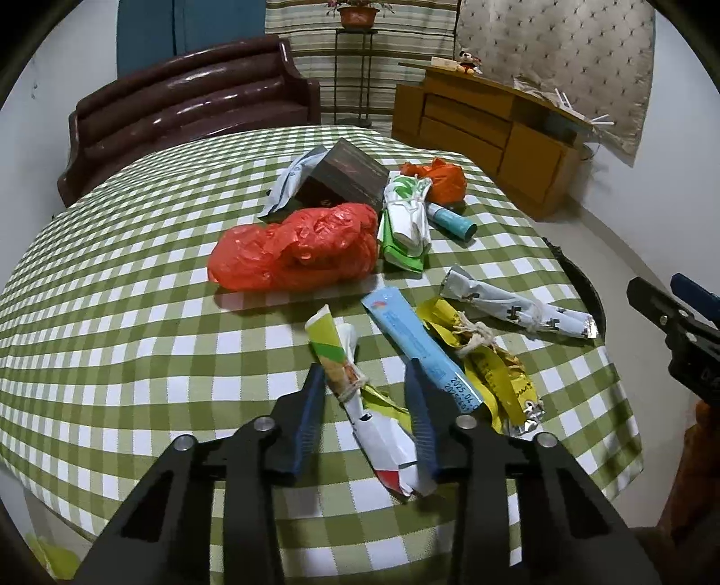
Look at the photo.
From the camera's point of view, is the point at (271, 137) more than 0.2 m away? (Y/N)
Y.
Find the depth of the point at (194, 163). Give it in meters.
0.336 m.
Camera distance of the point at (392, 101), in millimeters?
1853 mm.
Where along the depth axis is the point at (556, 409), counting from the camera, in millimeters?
119 mm.
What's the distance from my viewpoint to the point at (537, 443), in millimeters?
63 mm.
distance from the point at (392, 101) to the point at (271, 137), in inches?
81.1 in.
